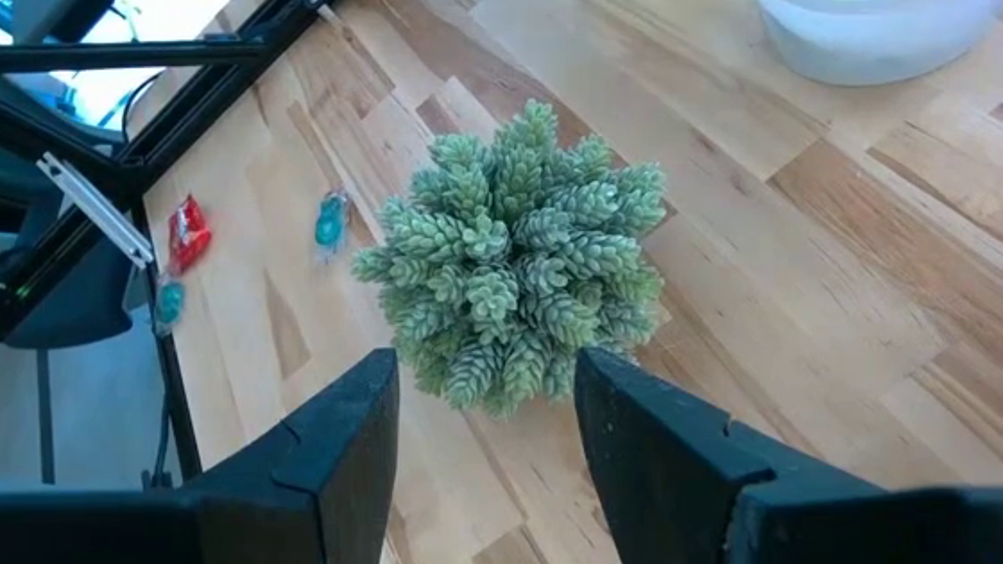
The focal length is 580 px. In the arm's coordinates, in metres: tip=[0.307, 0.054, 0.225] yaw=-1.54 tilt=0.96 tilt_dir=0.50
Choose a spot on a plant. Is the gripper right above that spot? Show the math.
Plant: at (511, 271)
Spot straight below the gripper: (714, 488)
Error right in the picture ~ -0.047 m
Error up in the picture ~ 0.080 m
Picture right, in the arm's axes = (cos(yaw), sin(yaw)) = (cos(-1.54), sin(-1.54)) = (0.031, -1.000)
Picture up, in the arm's axes = (-sin(yaw), cos(yaw)) = (1.000, 0.031)
Move = error right * picture right + error up * picture up = -0.047 * (0.031, -1.000) + 0.080 * (1.000, 0.031) = (0.079, 0.049) m
New position = tip + move = (0.307, 0.054) + (0.079, 0.049) = (0.386, 0.103) m
Distance to move = sqrt(0.079**2 + 0.049**2) = 0.093 m
Lined up (within 0.02 m)? 0.093 >= 0.02, so no
